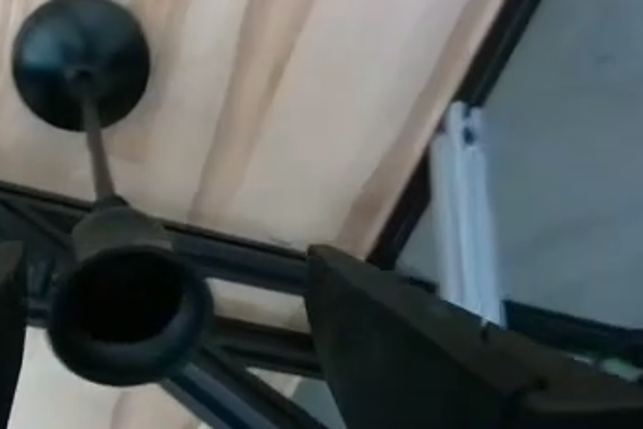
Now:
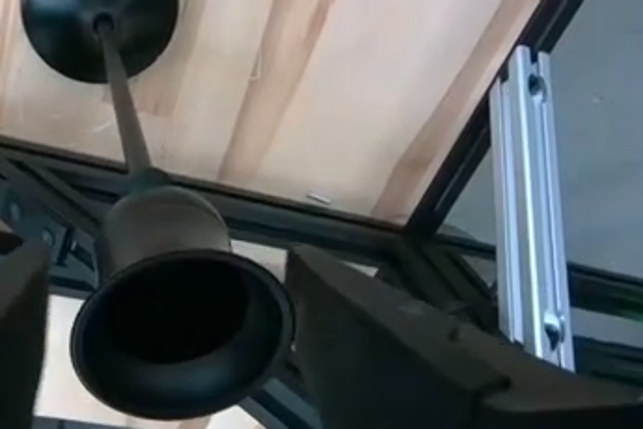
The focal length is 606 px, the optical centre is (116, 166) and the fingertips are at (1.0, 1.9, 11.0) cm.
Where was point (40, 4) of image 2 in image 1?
[28, 61]
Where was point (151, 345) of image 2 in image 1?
[106, 330]
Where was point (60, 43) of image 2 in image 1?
[45, 96]
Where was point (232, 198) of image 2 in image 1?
[200, 238]
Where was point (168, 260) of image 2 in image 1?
[120, 254]
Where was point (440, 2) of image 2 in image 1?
[382, 64]
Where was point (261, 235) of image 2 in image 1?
[228, 272]
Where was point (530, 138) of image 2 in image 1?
[466, 186]
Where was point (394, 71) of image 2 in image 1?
[344, 125]
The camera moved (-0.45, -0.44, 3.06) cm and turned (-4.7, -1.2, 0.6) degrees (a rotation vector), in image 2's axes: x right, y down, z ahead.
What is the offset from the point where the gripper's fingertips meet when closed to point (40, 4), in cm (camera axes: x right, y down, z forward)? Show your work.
Match in image 1: (28, 61)
Lens distortion: small
Corrected for the turn = (28, 61) rotated by (4.7, 1.2, -0.6) degrees = (38, 10)
Shift in y = 10 − 4 = 6 px, too small to triangulate
Estimated depth ≈ 26.2 cm
Right of the camera = (x − centre x) × depth / focal length = (40 − 116) × 26.2 / 606 = -3.3 cm
Down from the camera = (y − centre y) × depth / focal length = (4 − 166) × 26.2 / 606 = -7.0 cm
Offset = (right, down, depth) − fingertips = (-3.3, -7.0, 26.2) − (1.0, 1.9, 11.0) = (-4.3, -8.9, 15.2) cm
Is that point where the fingertips would close? no
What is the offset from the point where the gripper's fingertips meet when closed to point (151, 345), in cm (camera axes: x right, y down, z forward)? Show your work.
Match in image 1: (106, 330)
Lens distortion: small
Corrected for the turn = (106, 330) rotated by (4.7, 1.2, -0.6) degrees = (120, 278)
Shift in y = 278 − 345 = -67 px
Pixels from centre = 278 − 166 = 112 px
Depth = (focal length × move down − pixels from centre × move ahead) / shift = (606 × (-0.44) − 112 × 3.06) / (-67) = (-266.64 − 342.72) / (-67) = -609.36 / (-67) = 9.1 cm
Right of the camera = (x − centre x) × depth / focal length = (151 − 116) × 9.1 / 606 = 0.5 cm
Down from the camera = (y − centre y) × depth / focal length = (345 − 166) × 9.1 / 606 = 2.7 cm
Offset = (right, down, depth) − fingertips = (0.5, 2.7, 9.1) − (1.0, 1.9, 11.0) = (-0.5, 0.8, -1.9) cm
Is that point where the fingertips would close? yes
